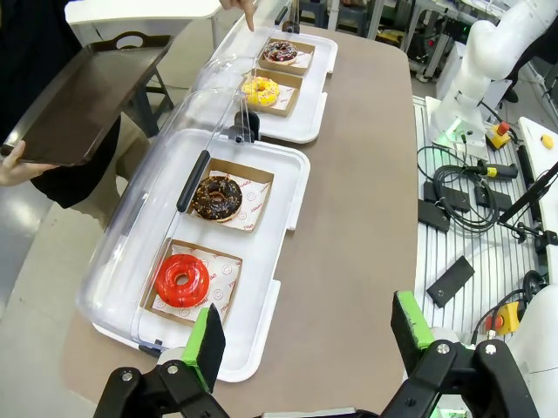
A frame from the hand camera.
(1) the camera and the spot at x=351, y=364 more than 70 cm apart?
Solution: no
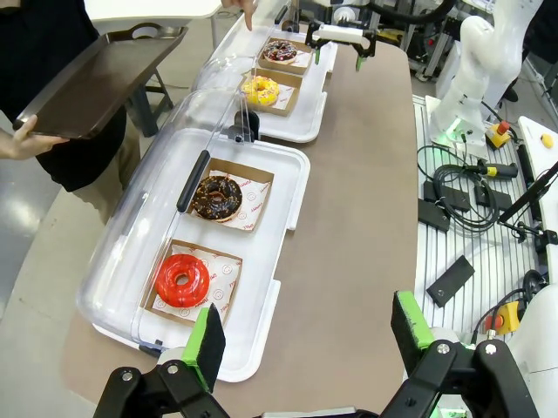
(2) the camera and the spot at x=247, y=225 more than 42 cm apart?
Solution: yes
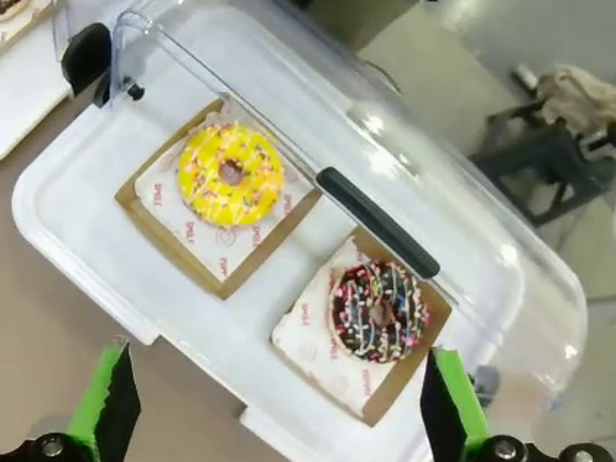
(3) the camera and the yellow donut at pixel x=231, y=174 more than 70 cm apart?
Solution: no
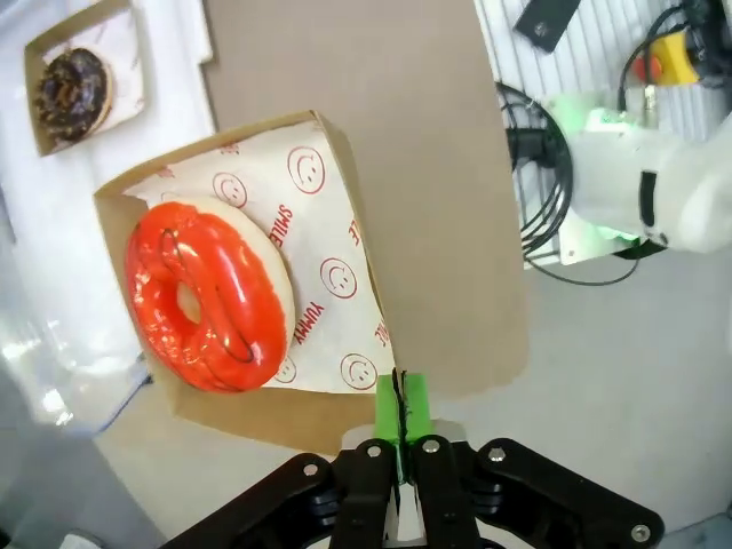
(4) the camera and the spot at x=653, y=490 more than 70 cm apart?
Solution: yes
